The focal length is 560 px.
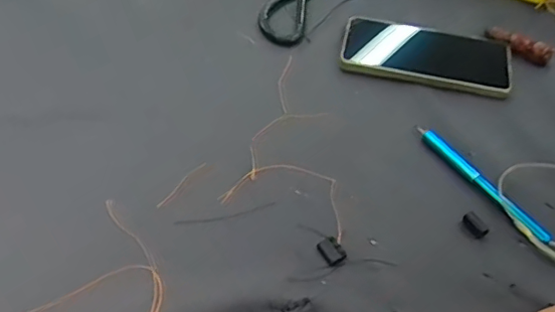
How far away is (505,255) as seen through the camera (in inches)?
16.48

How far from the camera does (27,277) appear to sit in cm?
62.1

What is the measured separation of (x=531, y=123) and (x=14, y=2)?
1.811 feet

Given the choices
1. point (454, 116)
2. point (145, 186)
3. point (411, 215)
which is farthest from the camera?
point (145, 186)

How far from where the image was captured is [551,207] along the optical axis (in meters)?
0.458

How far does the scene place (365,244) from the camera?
16.73 inches

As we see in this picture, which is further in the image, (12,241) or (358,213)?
(12,241)

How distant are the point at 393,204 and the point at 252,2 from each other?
290 mm

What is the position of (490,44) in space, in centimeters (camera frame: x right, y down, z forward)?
(22.1, -11.6, 58.3)

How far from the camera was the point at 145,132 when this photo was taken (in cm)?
58.8

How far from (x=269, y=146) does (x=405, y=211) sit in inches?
4.84

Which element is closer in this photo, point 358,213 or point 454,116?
point 358,213

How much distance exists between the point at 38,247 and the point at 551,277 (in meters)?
0.512

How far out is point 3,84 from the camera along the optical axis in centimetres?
62.4

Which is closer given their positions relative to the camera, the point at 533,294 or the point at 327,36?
the point at 533,294

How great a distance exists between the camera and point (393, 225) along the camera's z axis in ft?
1.428

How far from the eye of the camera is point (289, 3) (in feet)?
2.017

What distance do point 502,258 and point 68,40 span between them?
480 millimetres

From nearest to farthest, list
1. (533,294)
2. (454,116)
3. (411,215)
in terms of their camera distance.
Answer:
(533,294)
(411,215)
(454,116)

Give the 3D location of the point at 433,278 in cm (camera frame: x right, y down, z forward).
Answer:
(11.4, 8.9, 40.8)

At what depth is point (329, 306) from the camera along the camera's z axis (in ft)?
1.266

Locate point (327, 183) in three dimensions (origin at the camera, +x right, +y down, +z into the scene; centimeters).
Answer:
(4.0, 2.2, 45.5)

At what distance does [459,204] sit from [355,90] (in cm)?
14.8
